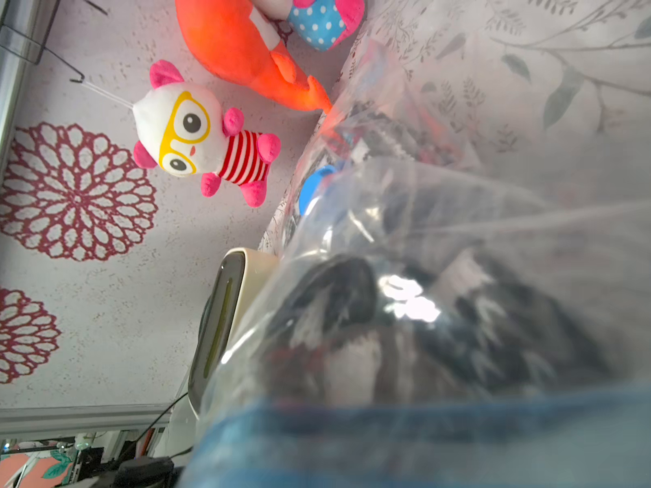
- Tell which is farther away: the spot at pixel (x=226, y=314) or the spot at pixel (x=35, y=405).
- the spot at pixel (x=35, y=405)
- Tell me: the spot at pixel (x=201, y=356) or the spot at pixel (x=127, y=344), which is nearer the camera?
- the spot at pixel (x=201, y=356)
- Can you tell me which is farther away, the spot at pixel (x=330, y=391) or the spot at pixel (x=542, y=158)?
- the spot at pixel (x=542, y=158)
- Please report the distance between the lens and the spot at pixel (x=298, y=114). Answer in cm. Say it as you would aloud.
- forty-nine centimetres
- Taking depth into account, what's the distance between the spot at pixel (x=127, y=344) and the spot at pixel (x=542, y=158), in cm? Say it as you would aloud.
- seventy-two centimetres
